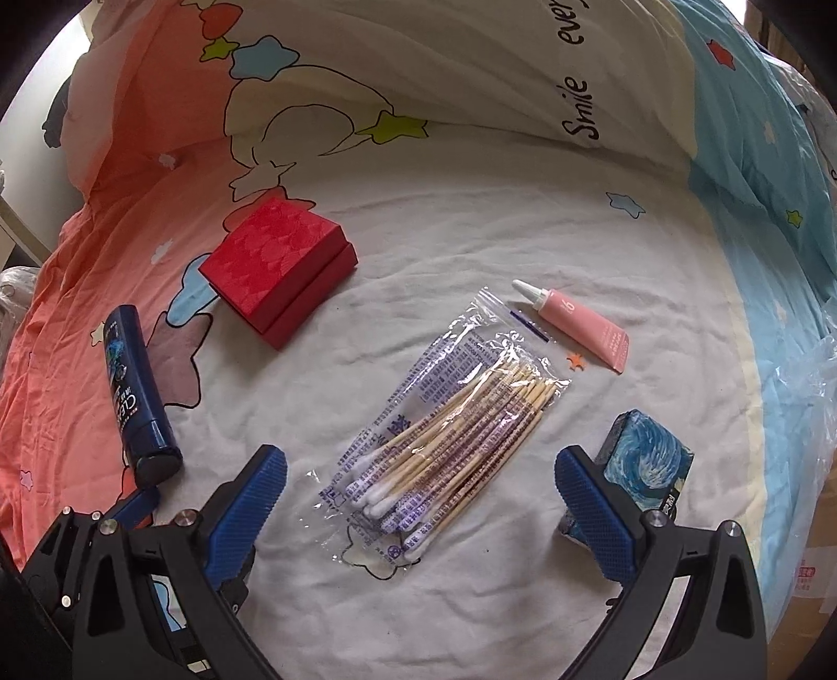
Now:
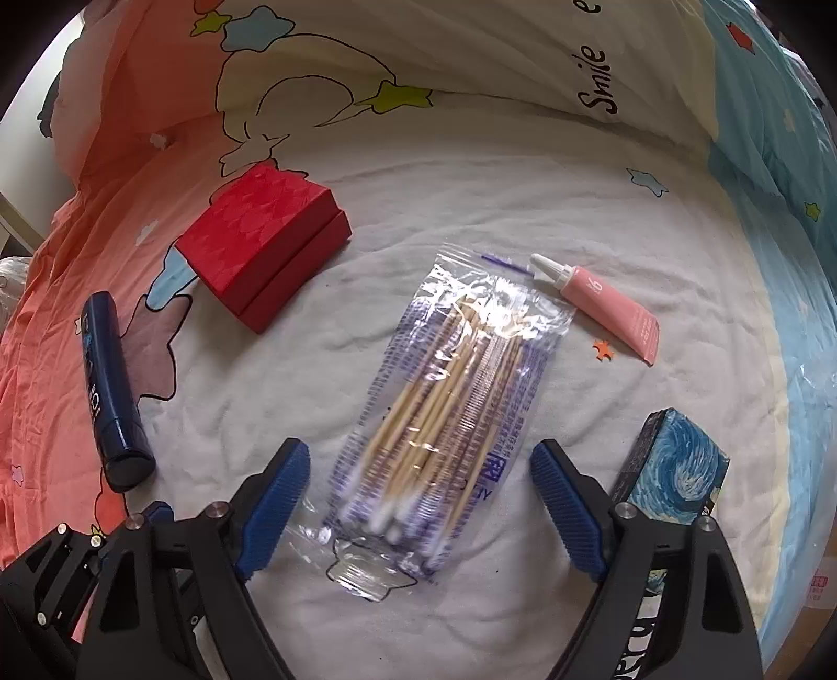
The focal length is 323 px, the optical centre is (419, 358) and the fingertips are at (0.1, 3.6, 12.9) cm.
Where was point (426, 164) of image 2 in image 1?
[423, 197]
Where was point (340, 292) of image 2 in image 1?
[349, 314]
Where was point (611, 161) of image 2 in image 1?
[591, 186]
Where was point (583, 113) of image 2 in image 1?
[567, 140]
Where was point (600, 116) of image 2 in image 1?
[583, 142]
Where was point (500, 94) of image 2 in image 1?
[489, 124]
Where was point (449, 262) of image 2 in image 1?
[442, 289]
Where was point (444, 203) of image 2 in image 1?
[438, 234]
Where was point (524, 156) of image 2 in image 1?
[510, 186]
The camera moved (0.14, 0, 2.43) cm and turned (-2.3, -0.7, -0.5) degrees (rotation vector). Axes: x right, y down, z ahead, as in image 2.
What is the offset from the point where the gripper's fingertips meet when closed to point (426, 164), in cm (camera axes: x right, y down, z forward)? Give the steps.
Same point in image 1: (423, 197)
Lens distortion: too large to triangulate
Depth by eye ≈ 16.4 cm
Right of the camera ≈ 0.4 cm
Down from the camera ≈ -11.3 cm
Offset = (right, down, depth) - fingertips = (0.4, -11.3, 16.4) - (0.1, 3.6, 12.9) = (0.3, -14.9, 3.5) cm
Would closing now pinch that exact spot? no
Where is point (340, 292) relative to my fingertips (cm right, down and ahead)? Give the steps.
Same point in image 1: (349, 314)
Lens distortion: too large to triangulate
Depth by eye ≈ 13.7 cm
Right of the camera ≈ -3.5 cm
Down from the camera ≈ -2.9 cm
Offset = (right, down, depth) - fingertips = (-3.5, -2.9, 13.7) - (0.1, 3.6, 12.9) = (-3.6, -6.5, 0.8) cm
Would closing now pinch that exact spot? no
